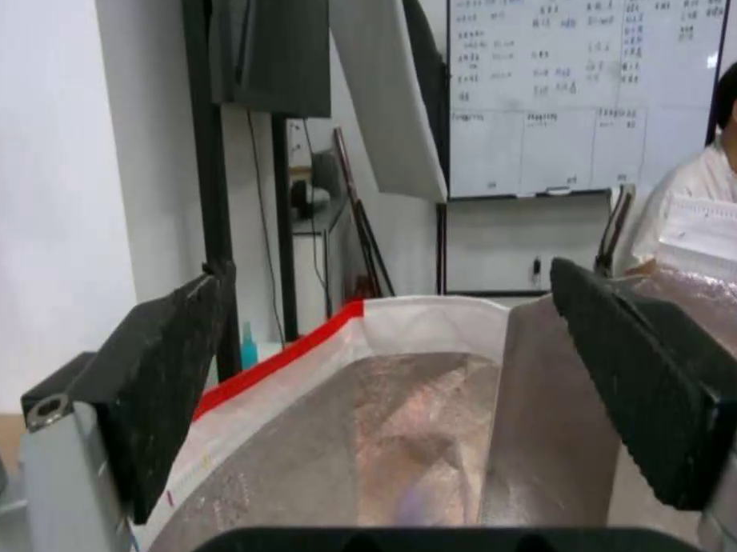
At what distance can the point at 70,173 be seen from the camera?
62.6 centimetres

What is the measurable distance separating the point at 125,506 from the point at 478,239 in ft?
9.430

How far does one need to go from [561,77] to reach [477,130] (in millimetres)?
550

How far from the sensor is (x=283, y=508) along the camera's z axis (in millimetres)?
182

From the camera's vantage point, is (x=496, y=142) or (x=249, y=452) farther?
(x=496, y=142)

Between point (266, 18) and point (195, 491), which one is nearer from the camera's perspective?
point (195, 491)

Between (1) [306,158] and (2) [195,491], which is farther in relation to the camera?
(1) [306,158]

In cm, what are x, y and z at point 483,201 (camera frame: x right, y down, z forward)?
(77.2, -37.5, 261.3)

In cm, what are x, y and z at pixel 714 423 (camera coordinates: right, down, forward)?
(6.1, 1.9, 6.8)

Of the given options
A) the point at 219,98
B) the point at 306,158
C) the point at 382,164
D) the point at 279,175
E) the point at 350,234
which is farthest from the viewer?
the point at 350,234

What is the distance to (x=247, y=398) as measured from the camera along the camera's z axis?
0.556 ft

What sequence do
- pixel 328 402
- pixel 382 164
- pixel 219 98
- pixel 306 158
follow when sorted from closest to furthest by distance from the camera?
pixel 328 402 < pixel 219 98 < pixel 382 164 < pixel 306 158

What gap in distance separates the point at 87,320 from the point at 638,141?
117.61 inches

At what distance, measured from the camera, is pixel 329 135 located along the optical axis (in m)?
2.596

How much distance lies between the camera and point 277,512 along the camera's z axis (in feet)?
0.592

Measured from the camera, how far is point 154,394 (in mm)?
78

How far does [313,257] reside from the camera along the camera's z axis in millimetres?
1794

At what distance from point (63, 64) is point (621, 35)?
276.8 centimetres

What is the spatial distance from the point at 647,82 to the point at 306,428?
2.997m

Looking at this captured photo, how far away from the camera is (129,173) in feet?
2.122

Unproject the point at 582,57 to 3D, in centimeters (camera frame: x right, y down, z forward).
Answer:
(130.4, -100.2, 236.4)

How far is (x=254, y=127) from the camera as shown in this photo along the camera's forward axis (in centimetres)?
122.1

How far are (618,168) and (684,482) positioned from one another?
9.841 feet
